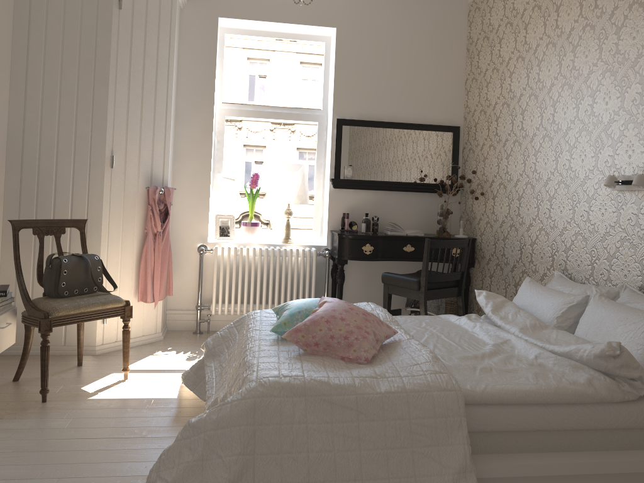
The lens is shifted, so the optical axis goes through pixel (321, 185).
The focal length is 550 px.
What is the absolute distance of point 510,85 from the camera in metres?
3.91

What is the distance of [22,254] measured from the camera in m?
3.57

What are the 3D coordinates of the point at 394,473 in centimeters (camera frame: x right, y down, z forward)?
(22, 87, 168)

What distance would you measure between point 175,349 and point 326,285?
1243 millimetres

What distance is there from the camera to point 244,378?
1888mm

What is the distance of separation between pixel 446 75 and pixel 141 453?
3613 millimetres

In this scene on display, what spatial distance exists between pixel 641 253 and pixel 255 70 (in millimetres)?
3239

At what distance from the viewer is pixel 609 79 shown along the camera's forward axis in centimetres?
285

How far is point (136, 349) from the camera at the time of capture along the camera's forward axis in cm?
377

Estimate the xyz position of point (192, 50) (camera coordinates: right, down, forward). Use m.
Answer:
(-1.02, -1.06, 4.37)

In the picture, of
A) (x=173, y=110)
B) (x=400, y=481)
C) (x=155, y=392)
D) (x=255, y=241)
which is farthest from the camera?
(x=255, y=241)

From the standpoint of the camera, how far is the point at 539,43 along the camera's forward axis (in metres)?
3.55

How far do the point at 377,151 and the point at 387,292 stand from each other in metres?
1.26

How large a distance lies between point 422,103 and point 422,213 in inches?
36.3

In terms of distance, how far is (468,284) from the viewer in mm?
4343

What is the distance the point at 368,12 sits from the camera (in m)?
4.58

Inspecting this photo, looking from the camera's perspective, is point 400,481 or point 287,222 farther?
point 287,222

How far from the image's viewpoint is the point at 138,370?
3357mm

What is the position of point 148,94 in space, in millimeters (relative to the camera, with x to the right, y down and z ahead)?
(-1218, -640, 3901)

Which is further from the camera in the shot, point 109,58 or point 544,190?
point 109,58

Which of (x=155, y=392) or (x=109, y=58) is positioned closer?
(x=155, y=392)

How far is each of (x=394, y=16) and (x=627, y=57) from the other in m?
2.24

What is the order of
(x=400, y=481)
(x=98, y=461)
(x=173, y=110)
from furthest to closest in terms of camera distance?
(x=173, y=110) → (x=98, y=461) → (x=400, y=481)
